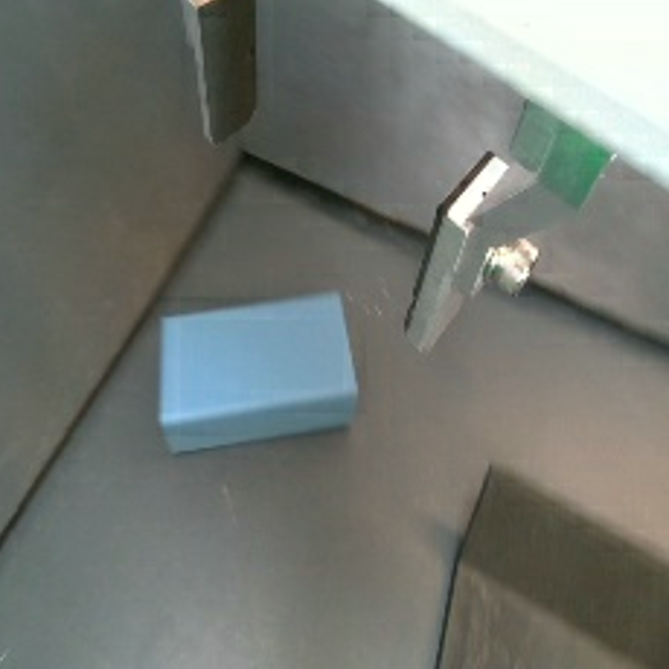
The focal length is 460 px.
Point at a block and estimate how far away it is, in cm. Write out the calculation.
Location: (269, 370)
Edges: (161, 387), (350, 357)
Span in the image = sqrt((350 - 161)**2 + (387 - 357)**2) = 191 px
Actual span ~ 9.9 cm
Distance from the camera = focal length * actual span / span in the image = 460 * 9.9 / 191 = 23.8 cm
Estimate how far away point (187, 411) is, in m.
0.228
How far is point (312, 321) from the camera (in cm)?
25.2
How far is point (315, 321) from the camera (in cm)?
25.2
